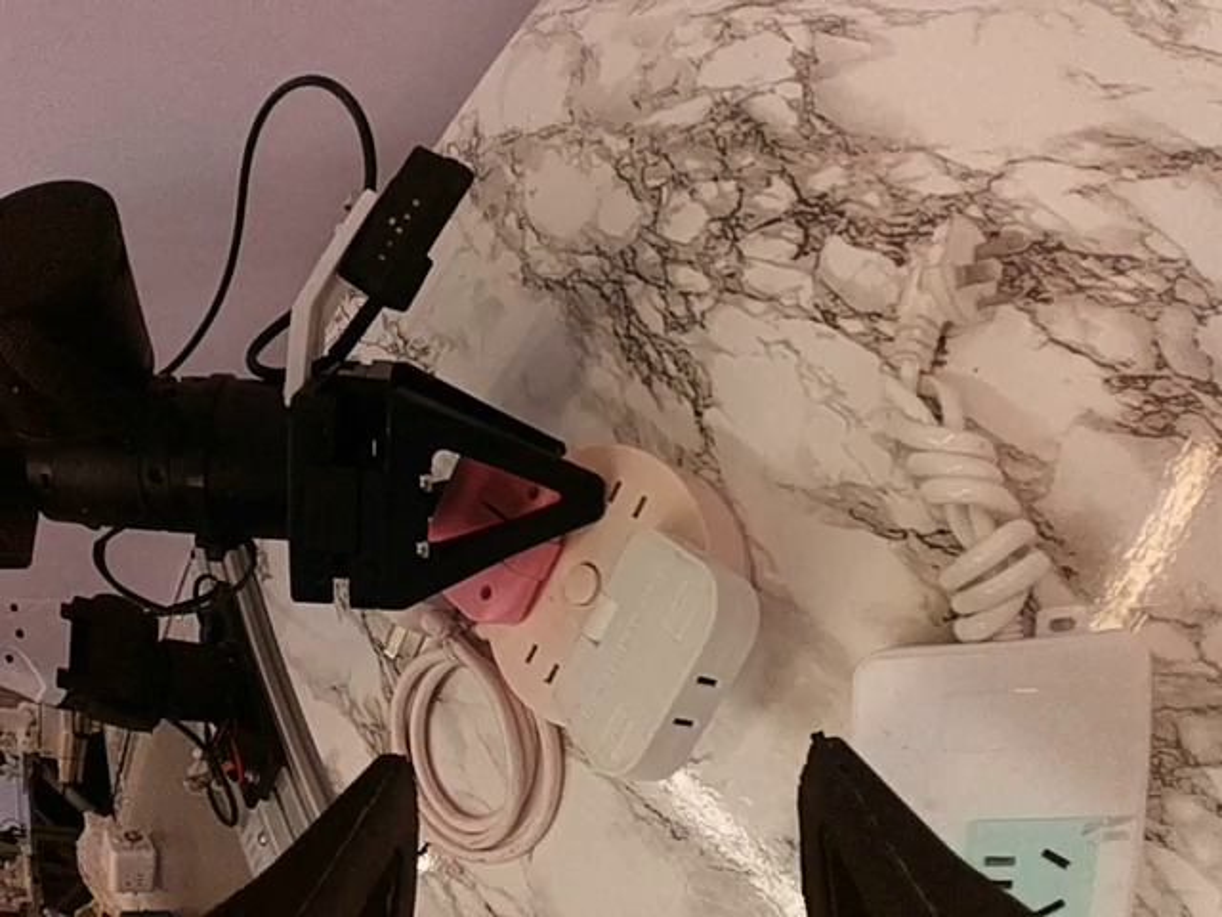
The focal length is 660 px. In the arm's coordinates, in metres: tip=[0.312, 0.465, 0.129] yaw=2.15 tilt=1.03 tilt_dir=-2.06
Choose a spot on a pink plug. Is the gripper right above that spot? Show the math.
Pink plug: pixel (506, 595)
Going straight down, the gripper lands at: (843, 737)
Gap right in the picture ≈ -0.098 m
Gap up in the picture ≈ 0.053 m
Picture right, in the arm's axes = (cos(yaw), sin(yaw)) = (cos(2.15), sin(2.15)) = (-0.547, 0.837)
Picture up, in the arm's axes = (-sin(yaw), cos(yaw)) = (-0.837, -0.547)
Move = gap right * picture right + gap up * picture up = -0.098 * (-0.547, 0.837) + 0.053 * (-0.837, -0.547) = (0.009, -0.111) m
Target = tip + move = (0.312, 0.465) + (0.009, -0.111) = (0.321, 0.354) m
Length of the move = sqrt(0.009^2 + (-0.111)^2) = 0.111 m
Lined up (within 0.02 m)? 0.111 >= 0.02, so no
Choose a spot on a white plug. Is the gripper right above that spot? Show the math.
White plug: pixel (650, 652)
Going straight down, the gripper lands at: (843, 737)
Gap right in the picture ≈ -0.032 m
Gap up in the picture ≈ 0.028 m
Picture right, in the arm's axes = (cos(yaw), sin(yaw)) = (cos(2.15), sin(2.15)) = (-0.547, 0.837)
Picture up, in the arm's axes = (-sin(yaw), cos(yaw)) = (-0.837, -0.547)
Move = gap right * picture right + gap up * picture up = -0.032 * (-0.547, 0.837) + 0.028 * (-0.837, -0.547) = (-0.006, -0.042) m
Target = tip + move = (0.312, 0.465) + (-0.006, -0.042) = (0.306, 0.423) m
Length of the move = sqrt((-0.006)^2 + (-0.042)^2) = 0.042 m
Lined up (within 0.02 m)? 0.042 >= 0.02, so no
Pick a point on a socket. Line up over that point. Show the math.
Socket: pixel (640, 503)
Going straight down, the gripper lands at: (843, 737)
Gap right in the picture ≈ -0.051 m
Gap up in the picture ≈ 0.080 m
Picture right, in the arm's axes = (cos(yaw), sin(yaw)) = (cos(2.15), sin(2.15)) = (-0.547, 0.837)
Picture up, in the arm's axes = (-sin(yaw), cos(yaw)) = (-0.837, -0.547)
Move = gap right * picture right + gap up * picture up = -0.051 * (-0.547, 0.837) + 0.080 * (-0.837, -0.547) = (-0.039, -0.086) m
Target = tip + move = (0.312, 0.465) + (-0.039, -0.086) = (0.273, 0.379) m
Length of the move = sqrt((-0.039)^2 + (-0.086)^2) = 0.094 m
Already lined up (within 0.02 m)? 0.094 >= 0.02, so no
